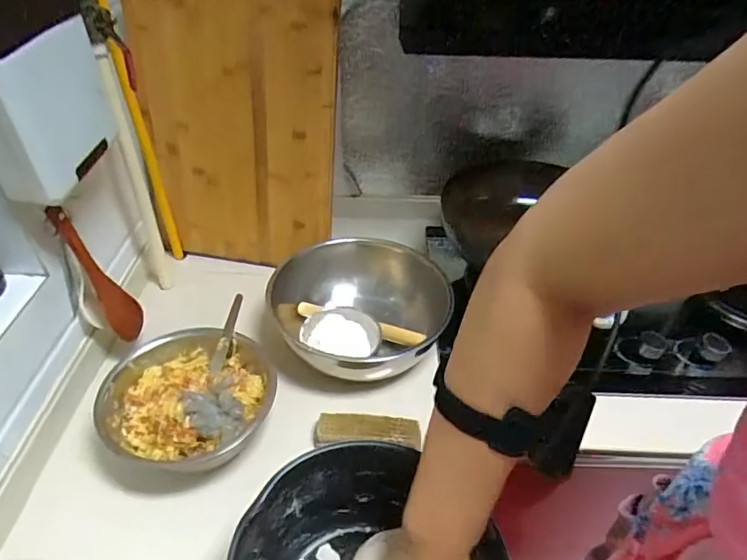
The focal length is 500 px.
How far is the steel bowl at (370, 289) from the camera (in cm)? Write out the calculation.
Opposite edges: (265, 305), (454, 305)
True span ≈ 30.3 cm
Span in the image = 454 - 265 = 189 px
Distance from the camera = focal length × true span / span in the image = 500 × 30.3 / 189 = 80.2 cm
